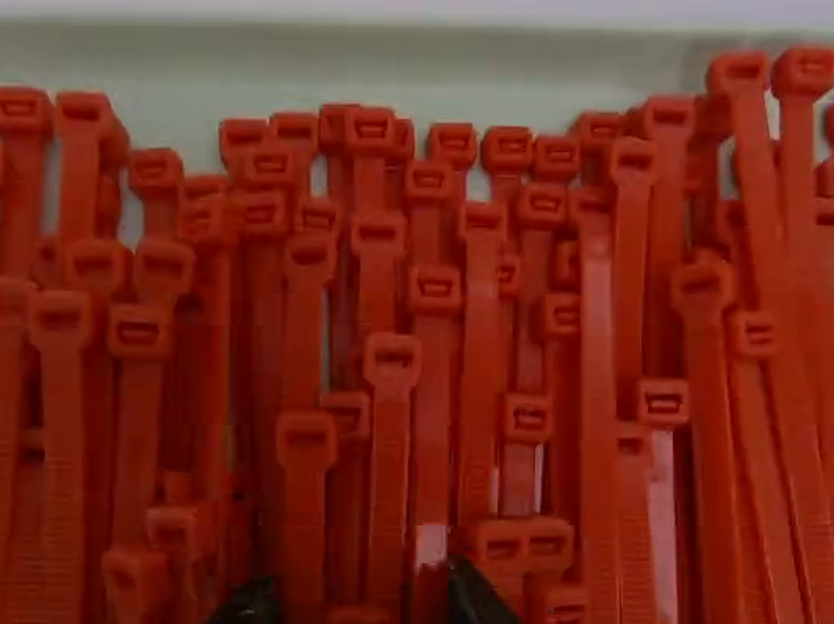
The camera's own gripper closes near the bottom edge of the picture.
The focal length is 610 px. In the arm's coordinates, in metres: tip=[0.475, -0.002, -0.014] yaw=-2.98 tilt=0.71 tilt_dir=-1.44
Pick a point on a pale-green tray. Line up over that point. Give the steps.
Pale-green tray: at (161, 71)
Spot straight below the gripper: (363, 603)
Gap right in the picture ~ -0.039 m
Gap up in the picture ~ 0.098 m
Picture right, in the arm's axes = (cos(yaw), sin(yaw)) = (cos(-2.98), sin(-2.98)) = (-0.987, -0.161)
Picture up, in the arm's axes = (-sin(yaw), cos(yaw)) = (0.161, -0.987)
Move = gap right * picture right + gap up * picture up = -0.039 * (-0.987, -0.161) + 0.098 * (0.161, -0.987) = (0.054, -0.090) m
New position = tip + move = (0.475, -0.002) + (0.054, -0.090) = (0.529, -0.092) m
Length of the move = sqrt(0.054**2 + (-0.090)**2) = 0.105 m
Already lined up (within 0.02 m)? 0.105 >= 0.02, so no
